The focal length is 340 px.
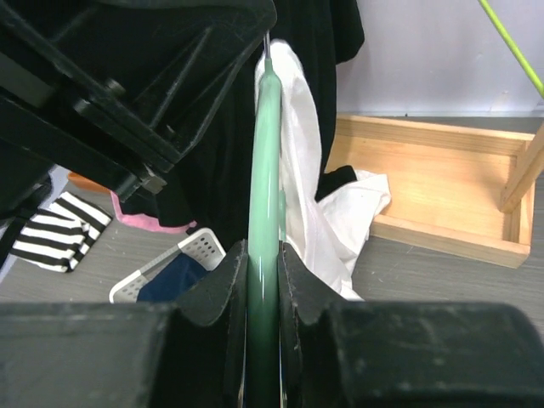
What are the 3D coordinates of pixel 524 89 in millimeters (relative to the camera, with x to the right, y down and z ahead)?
(500, -230, 643)

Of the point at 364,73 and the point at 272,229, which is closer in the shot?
the point at 272,229

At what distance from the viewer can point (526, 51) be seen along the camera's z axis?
58.3cm

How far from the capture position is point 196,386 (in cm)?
5.5

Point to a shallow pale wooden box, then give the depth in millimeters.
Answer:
(442, 188), 612 millimeters

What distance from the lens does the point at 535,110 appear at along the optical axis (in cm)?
66.9

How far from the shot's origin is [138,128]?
0.367 ft

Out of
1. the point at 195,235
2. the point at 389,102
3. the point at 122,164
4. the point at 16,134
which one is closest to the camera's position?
the point at 16,134

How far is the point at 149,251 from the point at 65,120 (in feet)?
2.112

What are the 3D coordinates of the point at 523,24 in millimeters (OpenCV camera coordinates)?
(424, -304, 549)

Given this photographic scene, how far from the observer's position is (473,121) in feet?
2.269

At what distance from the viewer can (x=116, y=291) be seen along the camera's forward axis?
0.572 m

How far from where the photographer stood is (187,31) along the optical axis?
11.9 centimetres

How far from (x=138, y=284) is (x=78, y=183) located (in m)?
0.402

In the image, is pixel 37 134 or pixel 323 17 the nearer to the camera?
pixel 37 134

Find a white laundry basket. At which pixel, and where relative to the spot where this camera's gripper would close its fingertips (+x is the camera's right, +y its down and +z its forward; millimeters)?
(191,250), offset (-135, 59, 454)

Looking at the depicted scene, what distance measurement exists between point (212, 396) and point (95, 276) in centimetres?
73.8

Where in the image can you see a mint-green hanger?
(265, 153)

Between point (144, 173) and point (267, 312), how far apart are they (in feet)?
0.224

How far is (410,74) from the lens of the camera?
67.8 centimetres
